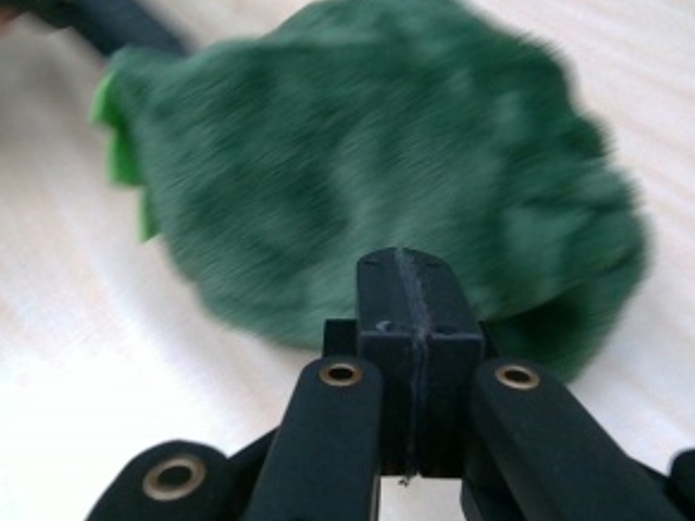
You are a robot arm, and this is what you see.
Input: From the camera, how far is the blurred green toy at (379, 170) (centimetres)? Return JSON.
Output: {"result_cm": 14.1}
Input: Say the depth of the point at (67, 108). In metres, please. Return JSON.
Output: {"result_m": 0.249}
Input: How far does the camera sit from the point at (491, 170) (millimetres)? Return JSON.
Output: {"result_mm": 138}
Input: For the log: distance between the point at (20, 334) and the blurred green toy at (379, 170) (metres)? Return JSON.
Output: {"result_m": 0.145}
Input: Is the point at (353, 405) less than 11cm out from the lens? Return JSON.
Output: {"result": true}
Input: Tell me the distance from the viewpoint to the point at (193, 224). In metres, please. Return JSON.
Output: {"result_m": 0.144}
